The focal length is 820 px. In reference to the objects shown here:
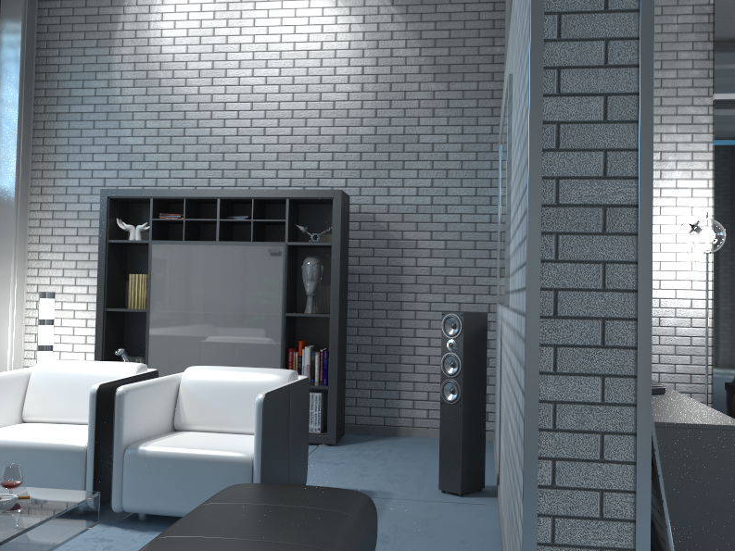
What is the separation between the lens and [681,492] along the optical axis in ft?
10.1

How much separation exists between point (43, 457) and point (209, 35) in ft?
13.7

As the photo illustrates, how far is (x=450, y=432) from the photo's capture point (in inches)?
186

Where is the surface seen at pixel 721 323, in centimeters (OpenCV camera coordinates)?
(265, 36, 620)

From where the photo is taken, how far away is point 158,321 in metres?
6.35

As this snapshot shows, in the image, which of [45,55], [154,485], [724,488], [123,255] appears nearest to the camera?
[724,488]

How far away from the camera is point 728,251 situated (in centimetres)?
621

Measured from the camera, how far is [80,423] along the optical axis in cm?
461

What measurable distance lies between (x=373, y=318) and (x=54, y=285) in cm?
281

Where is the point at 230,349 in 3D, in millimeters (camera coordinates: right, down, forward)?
(-1047, 565, 6263)

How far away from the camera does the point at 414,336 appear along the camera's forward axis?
6662 mm

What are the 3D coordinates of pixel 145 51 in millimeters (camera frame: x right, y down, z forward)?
(-1926, -1942, 7047)

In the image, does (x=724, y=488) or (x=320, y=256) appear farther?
(x=320, y=256)

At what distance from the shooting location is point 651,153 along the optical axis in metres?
2.09

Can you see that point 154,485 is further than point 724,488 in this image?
Yes

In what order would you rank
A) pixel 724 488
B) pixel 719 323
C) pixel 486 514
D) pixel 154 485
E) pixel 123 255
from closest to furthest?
pixel 724 488, pixel 154 485, pixel 486 514, pixel 719 323, pixel 123 255

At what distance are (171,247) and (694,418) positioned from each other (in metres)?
4.25

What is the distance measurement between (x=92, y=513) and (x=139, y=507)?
2.11 feet

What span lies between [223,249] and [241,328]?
620mm

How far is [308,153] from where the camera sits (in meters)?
6.82

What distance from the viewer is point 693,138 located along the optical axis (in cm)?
641

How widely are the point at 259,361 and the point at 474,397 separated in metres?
2.04

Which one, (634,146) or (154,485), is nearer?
(634,146)
